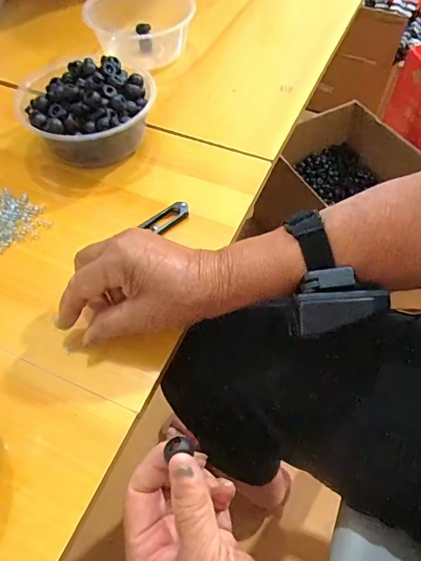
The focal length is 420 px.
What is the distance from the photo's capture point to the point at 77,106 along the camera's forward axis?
41.2 centimetres

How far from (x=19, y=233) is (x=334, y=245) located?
0.29 metres

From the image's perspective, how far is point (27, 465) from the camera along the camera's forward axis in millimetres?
293

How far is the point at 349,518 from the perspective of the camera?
374 millimetres

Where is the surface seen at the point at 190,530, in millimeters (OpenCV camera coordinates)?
(-11, 133, 226)

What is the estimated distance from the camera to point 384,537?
361mm

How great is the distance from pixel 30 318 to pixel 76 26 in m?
0.48

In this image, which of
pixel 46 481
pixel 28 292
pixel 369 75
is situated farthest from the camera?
pixel 369 75

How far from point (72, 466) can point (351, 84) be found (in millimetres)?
1226

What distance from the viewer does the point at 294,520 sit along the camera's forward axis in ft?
2.35

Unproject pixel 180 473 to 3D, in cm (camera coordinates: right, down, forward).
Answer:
(-1.7, 11.0, 24.1)

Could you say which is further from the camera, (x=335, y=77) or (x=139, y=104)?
(x=335, y=77)

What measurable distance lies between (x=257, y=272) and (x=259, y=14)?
30.17 inches

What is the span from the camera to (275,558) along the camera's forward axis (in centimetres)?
65.9

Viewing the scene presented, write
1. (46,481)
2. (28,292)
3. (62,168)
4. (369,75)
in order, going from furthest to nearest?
1. (369,75)
2. (62,168)
3. (28,292)
4. (46,481)

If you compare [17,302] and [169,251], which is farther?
[17,302]

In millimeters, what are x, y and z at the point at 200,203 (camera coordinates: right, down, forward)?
(-10, -77, 427)

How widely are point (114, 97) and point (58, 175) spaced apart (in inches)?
3.93

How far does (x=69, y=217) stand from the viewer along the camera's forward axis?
1.368ft

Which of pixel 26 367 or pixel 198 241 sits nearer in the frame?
pixel 26 367

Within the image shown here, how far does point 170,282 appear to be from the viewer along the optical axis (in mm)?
296

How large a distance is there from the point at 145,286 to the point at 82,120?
0.21 meters

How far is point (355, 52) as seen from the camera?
110.9cm
